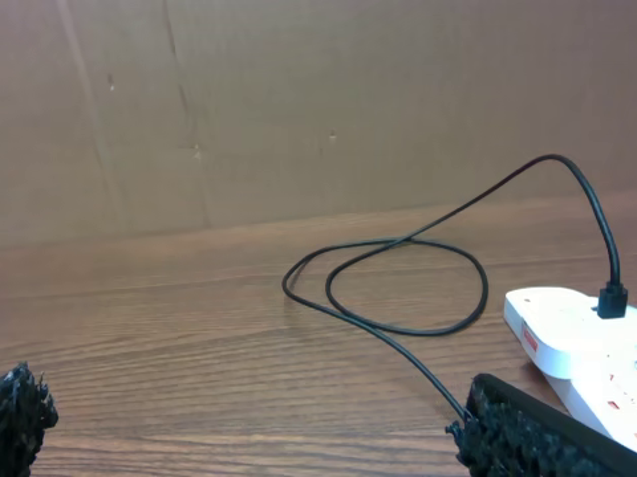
the white power strip at 621,392 forward offset from the fingertips along the approach axis	0.128 meters.
side shift to align with the white power strip at 621,392	Right by 0.221 meters.
